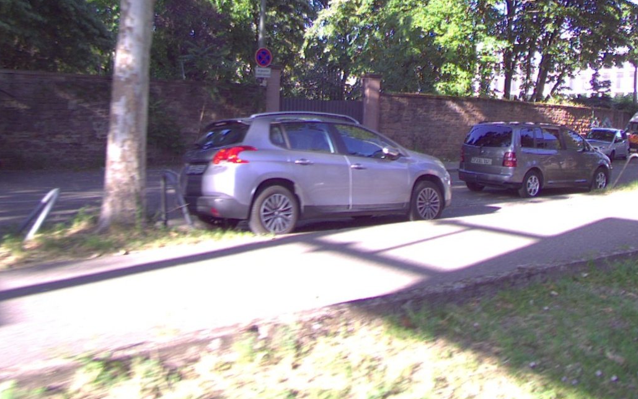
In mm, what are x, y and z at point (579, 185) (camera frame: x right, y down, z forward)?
(6772, -353, 15865)

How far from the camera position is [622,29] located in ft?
90.3

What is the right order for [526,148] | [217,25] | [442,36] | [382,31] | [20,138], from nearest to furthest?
[526,148], [20,138], [442,36], [217,25], [382,31]

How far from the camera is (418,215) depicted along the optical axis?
28.6ft

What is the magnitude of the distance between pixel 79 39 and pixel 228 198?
16459 millimetres

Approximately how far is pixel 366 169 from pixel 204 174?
2.13m

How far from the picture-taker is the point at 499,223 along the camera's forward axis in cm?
771

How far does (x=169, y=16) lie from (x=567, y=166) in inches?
949

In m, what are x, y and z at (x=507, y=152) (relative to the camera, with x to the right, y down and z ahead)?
(4.03, -0.98, 13.03)

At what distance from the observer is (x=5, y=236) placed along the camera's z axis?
257 inches

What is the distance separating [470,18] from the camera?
88.7 feet

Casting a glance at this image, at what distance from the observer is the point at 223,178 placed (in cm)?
721

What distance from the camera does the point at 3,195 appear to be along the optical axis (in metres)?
11.3

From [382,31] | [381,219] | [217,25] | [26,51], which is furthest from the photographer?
[382,31]

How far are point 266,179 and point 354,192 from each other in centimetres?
120

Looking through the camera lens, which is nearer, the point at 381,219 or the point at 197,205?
the point at 197,205

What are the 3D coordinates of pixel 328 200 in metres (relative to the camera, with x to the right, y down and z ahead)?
(0.12, 0.01, 7.83)

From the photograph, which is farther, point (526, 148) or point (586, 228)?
point (526, 148)

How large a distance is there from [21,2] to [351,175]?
1432 centimetres

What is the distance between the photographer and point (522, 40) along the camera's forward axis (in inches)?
1268

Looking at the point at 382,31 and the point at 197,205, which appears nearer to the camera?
the point at 197,205

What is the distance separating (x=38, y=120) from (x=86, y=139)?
134cm

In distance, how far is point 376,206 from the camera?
27.2 feet
